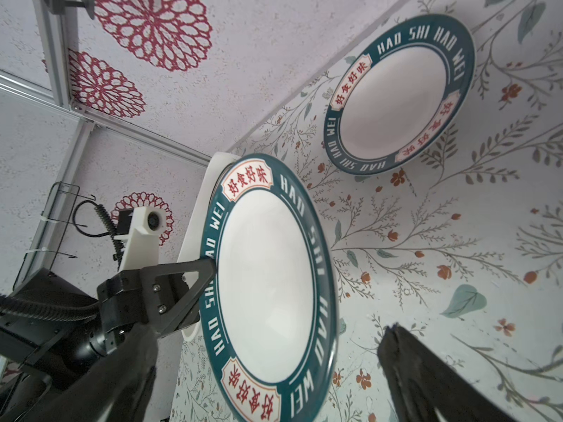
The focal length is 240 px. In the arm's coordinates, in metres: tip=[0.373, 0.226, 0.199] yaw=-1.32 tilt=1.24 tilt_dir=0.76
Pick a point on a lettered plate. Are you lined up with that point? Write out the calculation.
Lettered plate: at (397, 99)
Spot straight below the gripper: (325, 340)
Offset right in the picture ≈ 0.022 m
Offset up in the picture ≈ 0.237 m
Picture right, in the arm's axes = (cos(yaw), sin(yaw)) = (cos(-1.32), sin(-1.32)) = (0.248, -0.969)
Picture up, in the arm's axes = (-sin(yaw), cos(yaw)) = (0.969, 0.248)
Move = offset right × picture right + offset up × picture up = 0.022 × (0.248, -0.969) + 0.237 × (0.969, 0.248) = (0.235, 0.037) m
Target = tip + move = (0.373, 0.226) + (0.235, 0.037) = (0.608, 0.263) m
Length of the move = √(0.235² + 0.037²) = 0.238 m
Lined up (within 0.02 m)? 0.238 ≥ 0.02, so no
